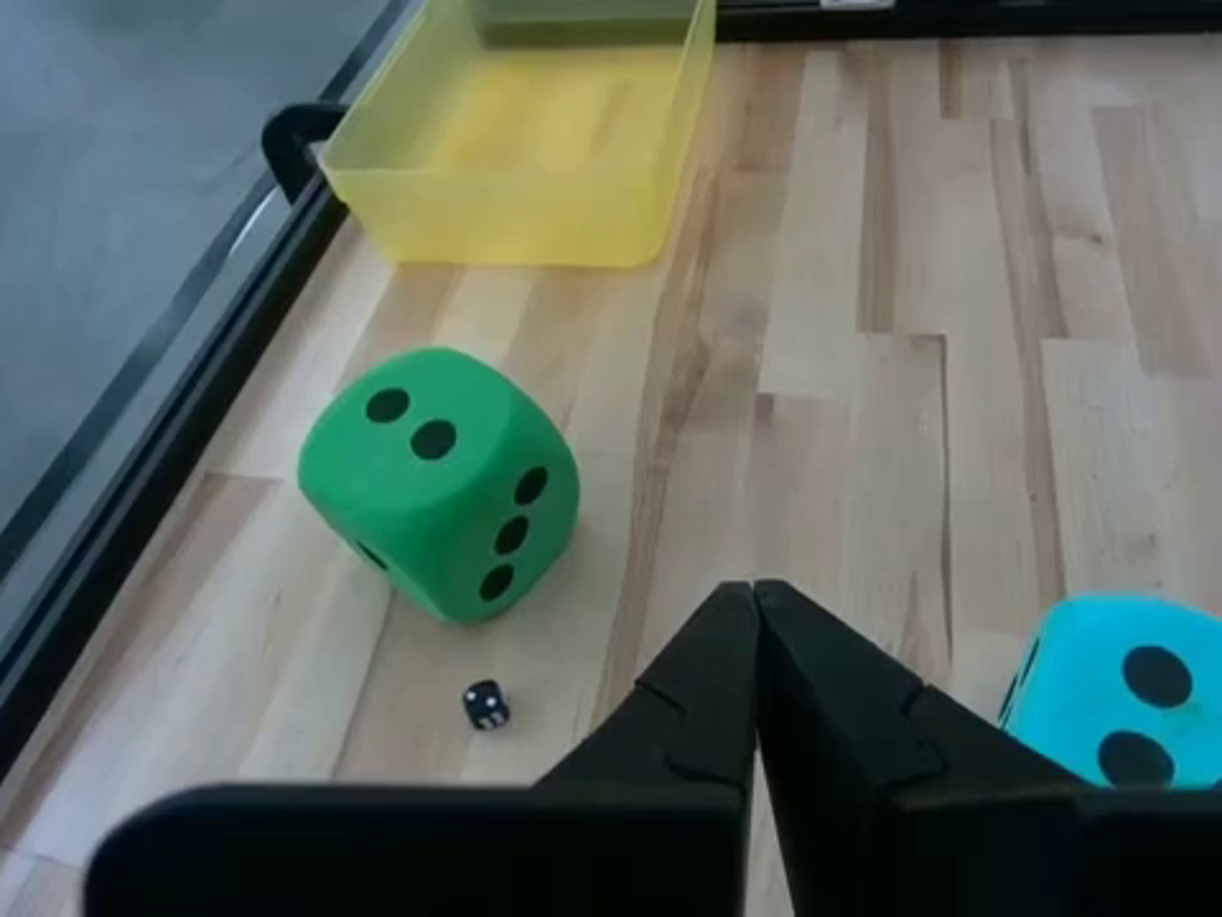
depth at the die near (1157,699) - 8 inches
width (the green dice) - 4 inches
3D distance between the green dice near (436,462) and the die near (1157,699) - 9 inches
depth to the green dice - 11 inches
